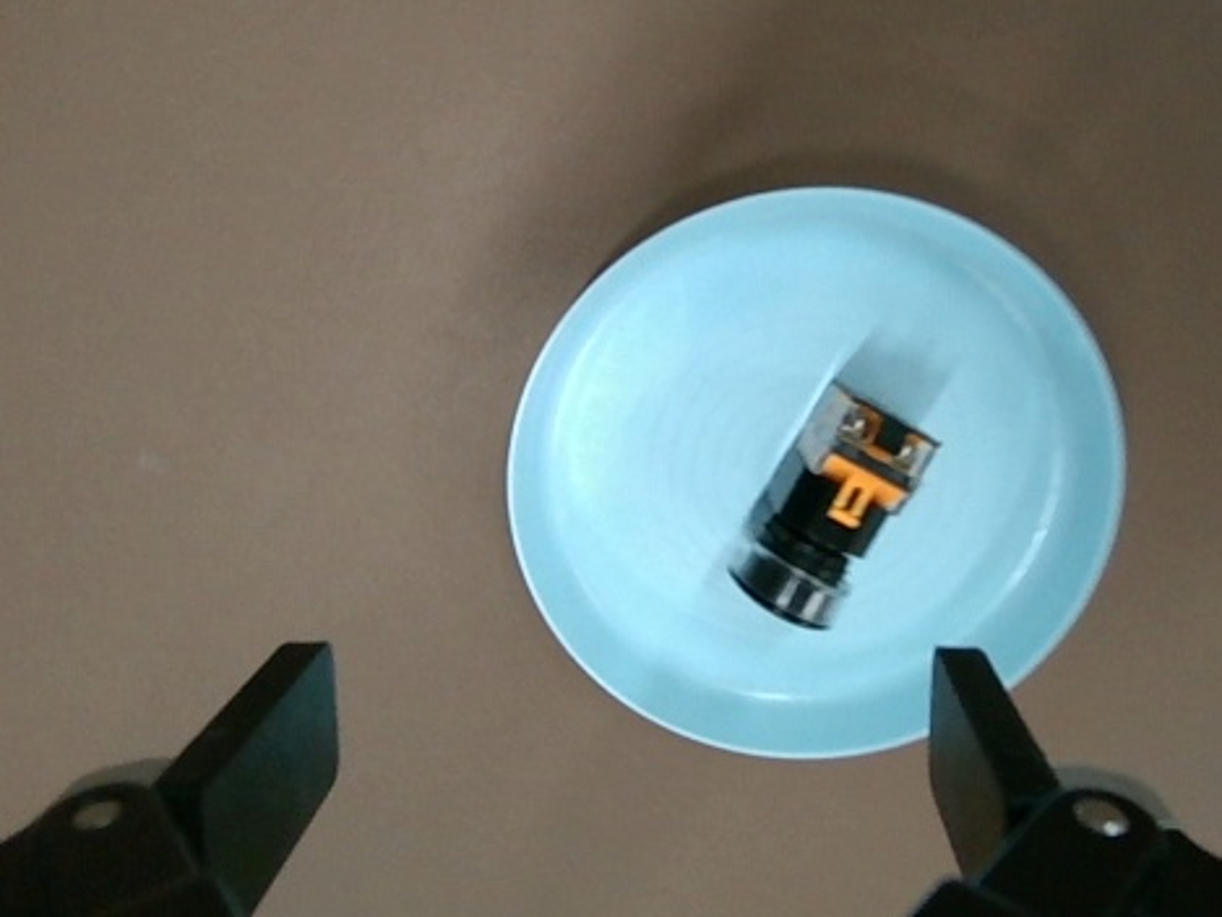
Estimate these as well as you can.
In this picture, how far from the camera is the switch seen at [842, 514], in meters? about 0.283 m
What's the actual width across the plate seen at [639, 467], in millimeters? about 184 mm
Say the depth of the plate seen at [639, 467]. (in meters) about 0.314 m
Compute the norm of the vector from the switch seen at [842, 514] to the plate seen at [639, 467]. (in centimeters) about 6.7 cm
